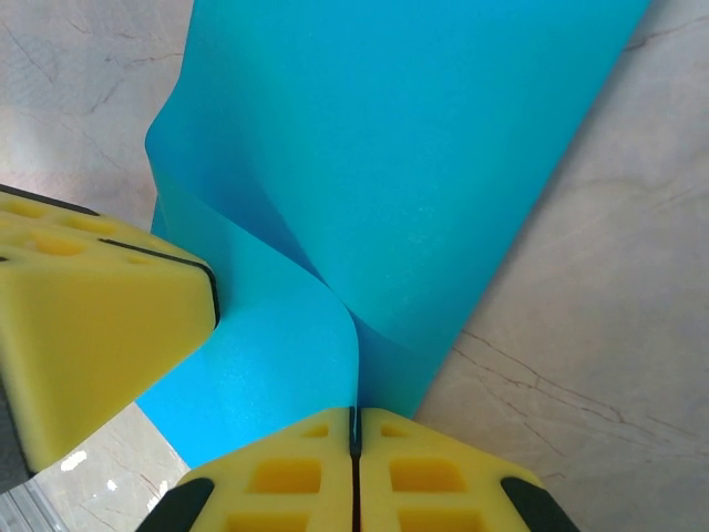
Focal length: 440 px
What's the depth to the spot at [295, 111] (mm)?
The depth is 90 millimetres.
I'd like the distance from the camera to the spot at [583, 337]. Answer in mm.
Somewhere near 69 millimetres.
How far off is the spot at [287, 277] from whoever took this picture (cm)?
Close to 9.8 centimetres.
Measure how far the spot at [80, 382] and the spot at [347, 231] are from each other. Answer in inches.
2.1 inches or so.
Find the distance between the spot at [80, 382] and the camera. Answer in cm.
Around 7.1 centimetres.
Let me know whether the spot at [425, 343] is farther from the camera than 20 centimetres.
no
